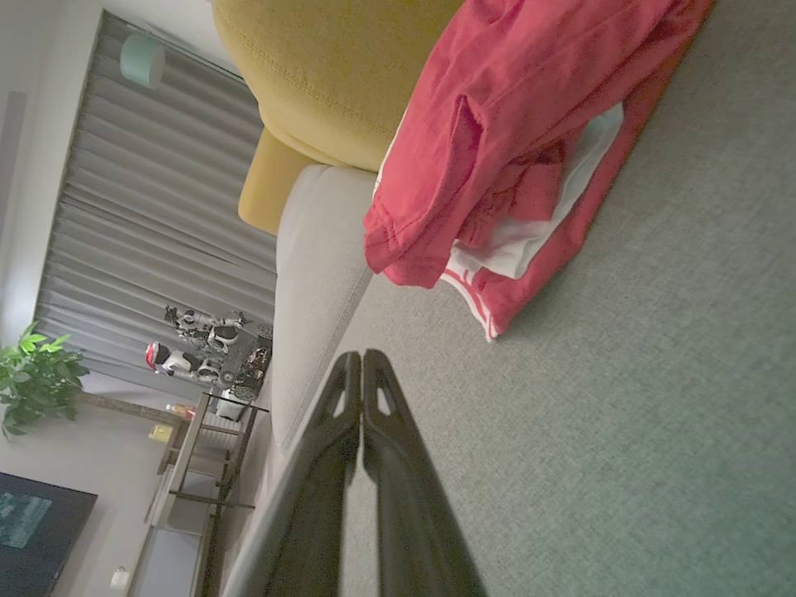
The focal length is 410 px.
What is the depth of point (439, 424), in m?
0.23
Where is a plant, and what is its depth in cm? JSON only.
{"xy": [35, 374], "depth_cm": 309.5}
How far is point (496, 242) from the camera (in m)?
0.20
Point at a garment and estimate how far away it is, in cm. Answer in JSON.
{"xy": [536, 63], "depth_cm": 14.6}
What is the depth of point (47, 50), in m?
2.93
